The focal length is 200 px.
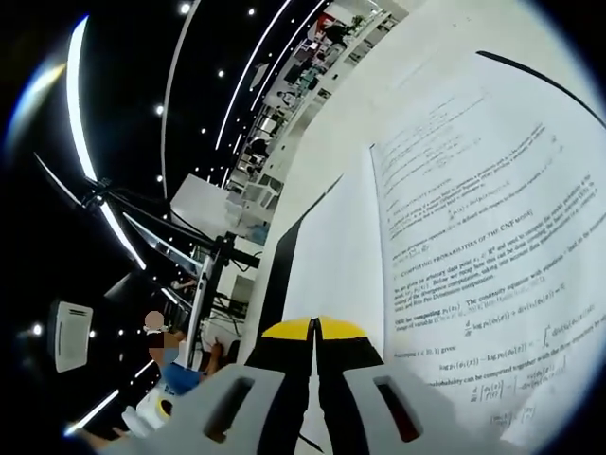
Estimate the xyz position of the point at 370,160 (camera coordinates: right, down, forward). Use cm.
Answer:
(6.7, -8.1, 20.9)

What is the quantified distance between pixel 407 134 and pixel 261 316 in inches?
14.57

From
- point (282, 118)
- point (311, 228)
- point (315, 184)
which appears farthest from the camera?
point (282, 118)

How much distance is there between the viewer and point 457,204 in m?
0.094

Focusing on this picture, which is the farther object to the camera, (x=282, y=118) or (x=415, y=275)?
(x=282, y=118)

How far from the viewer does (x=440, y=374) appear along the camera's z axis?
0.202 feet

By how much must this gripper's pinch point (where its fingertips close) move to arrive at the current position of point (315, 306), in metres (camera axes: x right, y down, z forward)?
(0.001, 0.016, 0.075)

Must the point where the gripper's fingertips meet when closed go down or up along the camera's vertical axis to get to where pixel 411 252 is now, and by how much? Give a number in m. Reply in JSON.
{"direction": "up", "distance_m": 0.049}

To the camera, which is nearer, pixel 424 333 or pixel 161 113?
pixel 424 333

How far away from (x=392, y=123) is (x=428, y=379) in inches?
10.00

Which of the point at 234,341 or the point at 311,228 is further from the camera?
the point at 234,341

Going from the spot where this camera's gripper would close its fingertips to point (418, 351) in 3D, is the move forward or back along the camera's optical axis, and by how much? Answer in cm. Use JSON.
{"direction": "back", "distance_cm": 4.5}

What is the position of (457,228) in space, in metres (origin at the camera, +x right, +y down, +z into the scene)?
(0.082, -0.002, 0.090)

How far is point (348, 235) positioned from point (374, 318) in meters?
0.093

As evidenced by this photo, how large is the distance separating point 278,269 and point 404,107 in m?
0.337

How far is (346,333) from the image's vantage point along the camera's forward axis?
0.087m

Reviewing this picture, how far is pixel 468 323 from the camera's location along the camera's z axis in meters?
0.064

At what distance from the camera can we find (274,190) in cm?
296.0

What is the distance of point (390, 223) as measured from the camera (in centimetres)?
14.5

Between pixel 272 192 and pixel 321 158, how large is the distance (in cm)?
265.1

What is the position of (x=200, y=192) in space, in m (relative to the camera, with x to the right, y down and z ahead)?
(-2.548, -0.902, 4.041)

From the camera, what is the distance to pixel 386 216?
15.2 cm

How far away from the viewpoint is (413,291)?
0.337 ft

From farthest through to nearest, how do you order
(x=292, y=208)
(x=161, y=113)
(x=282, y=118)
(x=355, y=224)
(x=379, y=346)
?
(x=282, y=118)
(x=161, y=113)
(x=292, y=208)
(x=355, y=224)
(x=379, y=346)

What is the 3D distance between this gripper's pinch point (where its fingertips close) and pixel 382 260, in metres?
0.064

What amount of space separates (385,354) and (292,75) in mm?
5822

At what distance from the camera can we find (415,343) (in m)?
0.085
